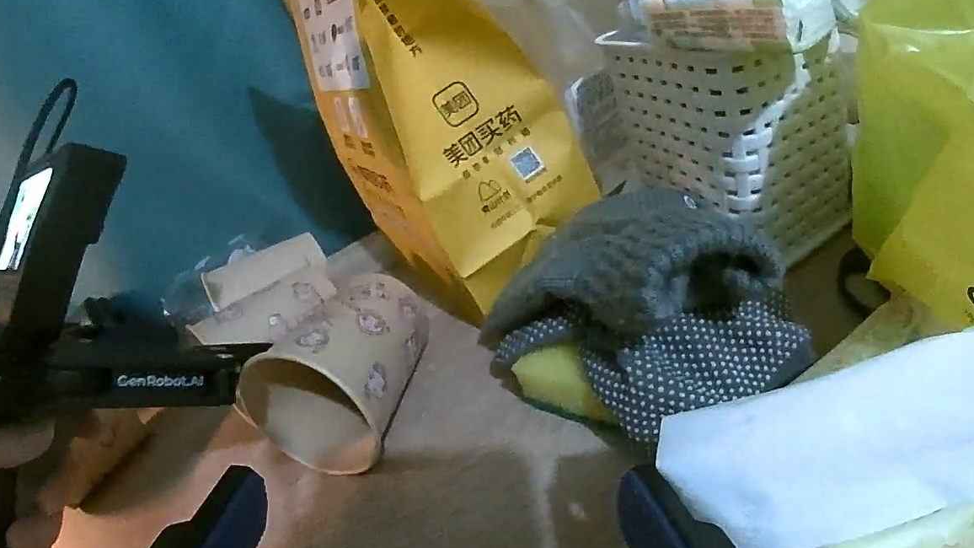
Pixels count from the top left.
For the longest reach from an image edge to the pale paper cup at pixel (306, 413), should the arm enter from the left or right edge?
right

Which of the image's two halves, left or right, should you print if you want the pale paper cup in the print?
left

